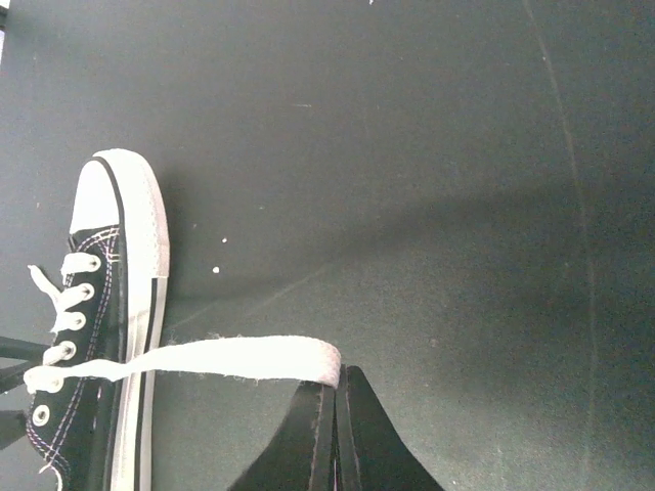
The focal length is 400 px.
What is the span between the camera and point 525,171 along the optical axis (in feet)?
0.431

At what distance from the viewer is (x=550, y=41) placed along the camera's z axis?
0.433 feet

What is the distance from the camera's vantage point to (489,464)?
0.127 metres

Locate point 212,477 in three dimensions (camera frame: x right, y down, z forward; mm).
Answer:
(-58, 120, 207)

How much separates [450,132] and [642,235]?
2.74 inches

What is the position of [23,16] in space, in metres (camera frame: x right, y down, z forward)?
(-0.457, -0.350, 0.604)

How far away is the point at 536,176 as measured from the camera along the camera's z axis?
12.9 centimetres

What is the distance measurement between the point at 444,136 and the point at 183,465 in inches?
8.59

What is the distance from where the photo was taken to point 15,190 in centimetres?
50.4

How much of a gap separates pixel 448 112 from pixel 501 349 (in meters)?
0.088

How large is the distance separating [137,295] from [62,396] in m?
0.063

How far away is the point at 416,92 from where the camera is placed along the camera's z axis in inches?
6.36

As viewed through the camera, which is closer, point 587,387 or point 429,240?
point 587,387

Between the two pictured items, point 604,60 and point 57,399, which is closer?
point 604,60

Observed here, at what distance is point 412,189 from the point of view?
0.157 m

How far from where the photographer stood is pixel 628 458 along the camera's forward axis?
0.348 feet

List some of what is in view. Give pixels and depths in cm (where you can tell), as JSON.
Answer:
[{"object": "shoe", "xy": [97, 338], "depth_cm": 22.2}, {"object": "pinched lace", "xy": [205, 358]}]

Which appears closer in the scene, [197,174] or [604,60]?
[604,60]
